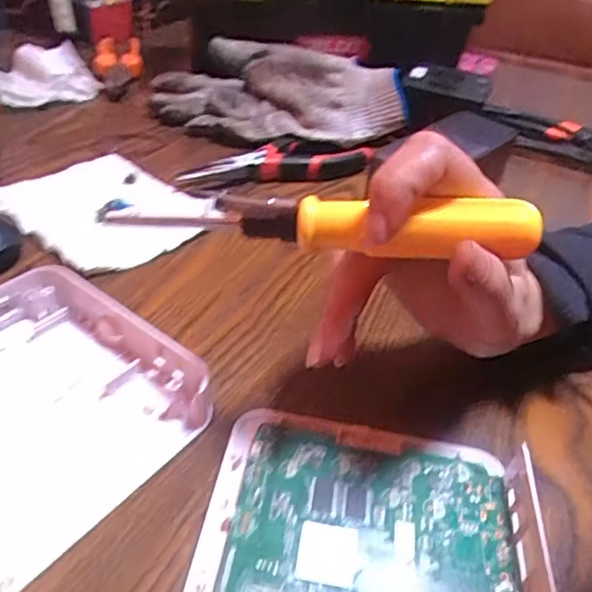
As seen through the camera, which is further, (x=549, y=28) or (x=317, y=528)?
(x=549, y=28)

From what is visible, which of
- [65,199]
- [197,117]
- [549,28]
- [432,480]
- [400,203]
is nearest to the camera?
[400,203]

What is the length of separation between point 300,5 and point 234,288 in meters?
0.294

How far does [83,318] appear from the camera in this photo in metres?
0.294

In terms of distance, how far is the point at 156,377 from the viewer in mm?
271

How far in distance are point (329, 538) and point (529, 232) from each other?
0.131 metres

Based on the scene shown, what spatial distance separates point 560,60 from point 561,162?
0.747m

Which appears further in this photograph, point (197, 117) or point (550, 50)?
point (550, 50)

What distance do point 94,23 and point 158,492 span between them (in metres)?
0.551

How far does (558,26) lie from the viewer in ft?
3.454

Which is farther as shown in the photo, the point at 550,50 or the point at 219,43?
the point at 550,50

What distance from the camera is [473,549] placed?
21.2cm

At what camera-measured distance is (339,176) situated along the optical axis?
44.8cm

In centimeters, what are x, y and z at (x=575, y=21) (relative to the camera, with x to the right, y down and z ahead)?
(52.9, -51.9, 106.7)

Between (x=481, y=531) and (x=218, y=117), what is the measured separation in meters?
0.381

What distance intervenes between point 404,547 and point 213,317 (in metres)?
0.158

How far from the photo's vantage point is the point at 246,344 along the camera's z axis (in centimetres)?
30.0

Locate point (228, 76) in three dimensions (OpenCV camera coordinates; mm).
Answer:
(-63, -204, 523)

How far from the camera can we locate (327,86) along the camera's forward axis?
1.634 ft

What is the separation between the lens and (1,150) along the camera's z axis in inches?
17.66

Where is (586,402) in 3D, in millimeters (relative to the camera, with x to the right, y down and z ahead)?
(149, 55, 289)

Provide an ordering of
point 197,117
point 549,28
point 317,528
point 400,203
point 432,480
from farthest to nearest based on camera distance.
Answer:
point 549,28 → point 197,117 → point 432,480 → point 317,528 → point 400,203

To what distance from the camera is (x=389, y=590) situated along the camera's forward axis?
0.643ft
